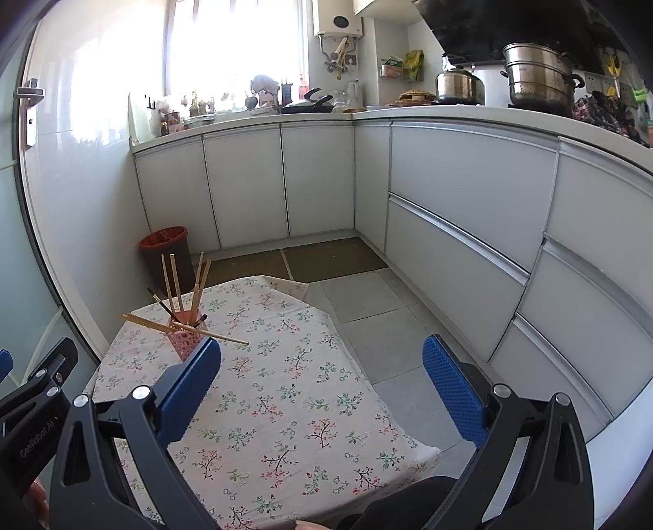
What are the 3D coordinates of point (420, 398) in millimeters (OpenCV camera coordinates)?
(295, 389, 646)

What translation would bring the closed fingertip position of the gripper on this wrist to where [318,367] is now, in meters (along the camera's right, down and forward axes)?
(-0.008, 0.161, 0.348)

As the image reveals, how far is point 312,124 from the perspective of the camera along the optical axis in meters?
1.158

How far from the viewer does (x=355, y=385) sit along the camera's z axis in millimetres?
435

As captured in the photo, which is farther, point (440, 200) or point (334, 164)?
point (334, 164)

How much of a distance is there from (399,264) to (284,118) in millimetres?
917

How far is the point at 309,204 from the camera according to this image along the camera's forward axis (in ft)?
4.566

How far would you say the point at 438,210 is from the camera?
766 millimetres

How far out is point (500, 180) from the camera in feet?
1.577

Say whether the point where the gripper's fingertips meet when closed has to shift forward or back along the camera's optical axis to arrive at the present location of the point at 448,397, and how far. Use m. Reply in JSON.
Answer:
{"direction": "back", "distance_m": 0.046}

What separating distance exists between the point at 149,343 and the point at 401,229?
99.7 centimetres

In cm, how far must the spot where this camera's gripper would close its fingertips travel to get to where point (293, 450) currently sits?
32.4

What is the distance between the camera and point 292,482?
0.276 meters

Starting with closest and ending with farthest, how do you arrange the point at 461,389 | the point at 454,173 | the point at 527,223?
the point at 461,389 < the point at 527,223 < the point at 454,173

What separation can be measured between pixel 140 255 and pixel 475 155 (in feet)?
4.728

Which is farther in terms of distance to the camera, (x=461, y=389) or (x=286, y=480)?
(x=286, y=480)

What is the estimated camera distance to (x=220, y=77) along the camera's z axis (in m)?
1.351

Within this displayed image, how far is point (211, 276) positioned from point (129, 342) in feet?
2.587

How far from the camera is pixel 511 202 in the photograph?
467 millimetres

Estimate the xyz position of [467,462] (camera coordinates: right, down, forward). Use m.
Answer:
(0.386, 0.512, 0.433)

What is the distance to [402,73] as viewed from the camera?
121.7 cm

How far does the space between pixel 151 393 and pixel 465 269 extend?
2.629 ft

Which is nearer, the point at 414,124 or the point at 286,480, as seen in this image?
the point at 286,480

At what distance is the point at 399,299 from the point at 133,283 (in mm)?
1221

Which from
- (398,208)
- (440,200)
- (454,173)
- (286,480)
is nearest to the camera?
(286,480)

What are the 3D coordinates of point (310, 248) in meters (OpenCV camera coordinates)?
(-0.071, -0.124, 1.507)

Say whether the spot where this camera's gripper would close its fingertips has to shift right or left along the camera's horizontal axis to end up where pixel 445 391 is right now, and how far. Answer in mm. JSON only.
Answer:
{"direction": "right", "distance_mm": 50}
